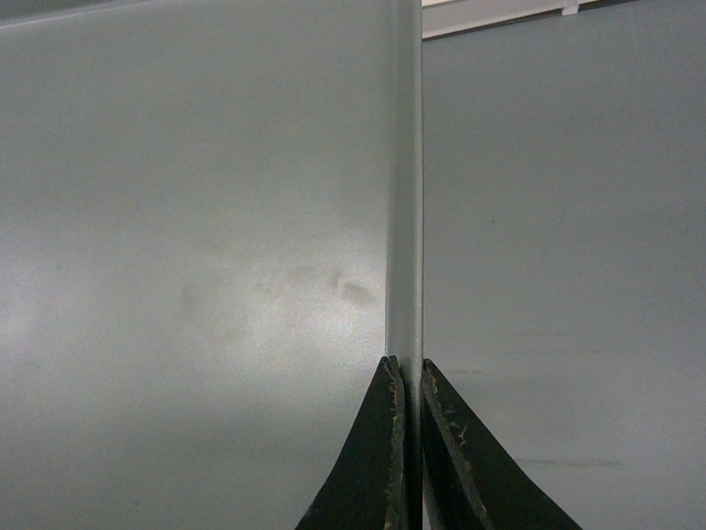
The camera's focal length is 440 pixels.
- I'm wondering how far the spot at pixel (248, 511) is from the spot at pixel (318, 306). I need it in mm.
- The distance is about 52 millimetres.
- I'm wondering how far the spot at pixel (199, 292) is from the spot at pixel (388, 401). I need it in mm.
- The distance is about 68 millimetres.
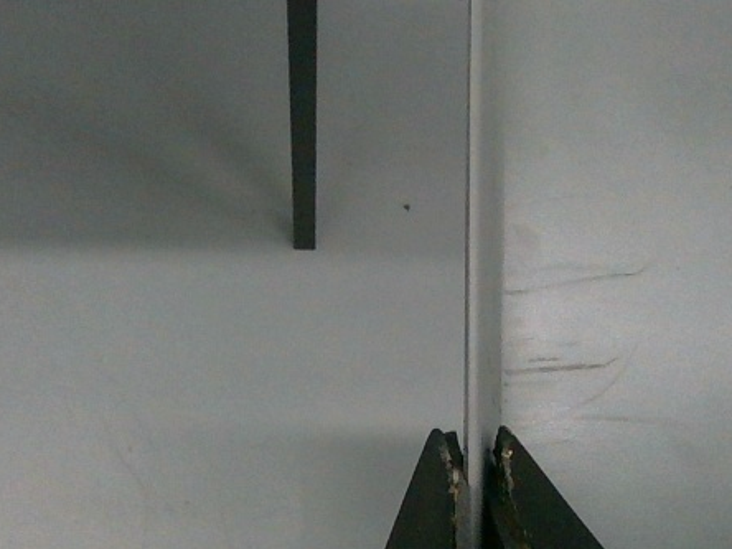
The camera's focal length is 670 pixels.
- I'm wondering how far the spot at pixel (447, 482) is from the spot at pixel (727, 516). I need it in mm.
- The distance is about 56 millimetres.
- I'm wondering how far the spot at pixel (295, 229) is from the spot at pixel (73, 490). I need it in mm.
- The distance is about 484 millimetres.
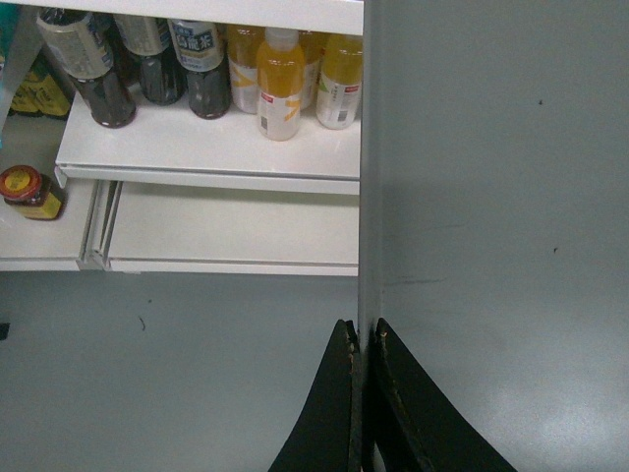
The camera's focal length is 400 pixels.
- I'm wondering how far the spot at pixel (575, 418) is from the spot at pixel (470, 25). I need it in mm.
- The distance is about 126 millimetres.
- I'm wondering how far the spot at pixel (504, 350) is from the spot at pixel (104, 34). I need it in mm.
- The distance is about 582 millimetres.
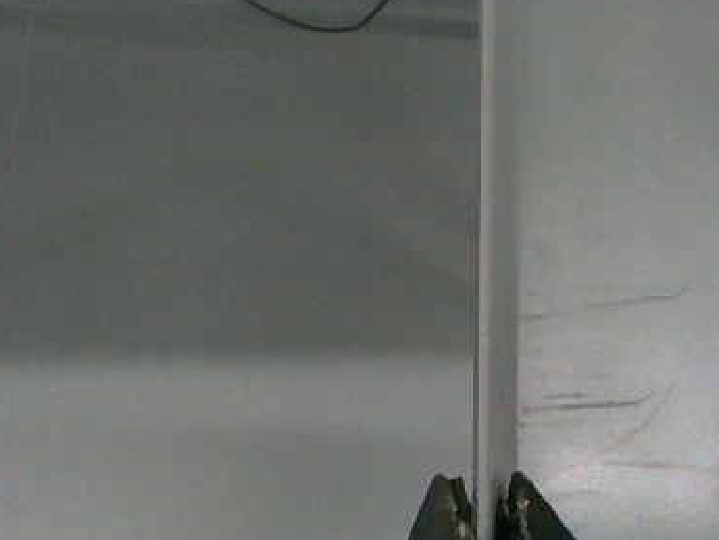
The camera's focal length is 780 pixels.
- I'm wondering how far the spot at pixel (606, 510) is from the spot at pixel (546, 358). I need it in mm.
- The distance is about 23 millimetres.
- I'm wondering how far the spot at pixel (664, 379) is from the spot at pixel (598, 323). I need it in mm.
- The distance is about 12 millimetres.
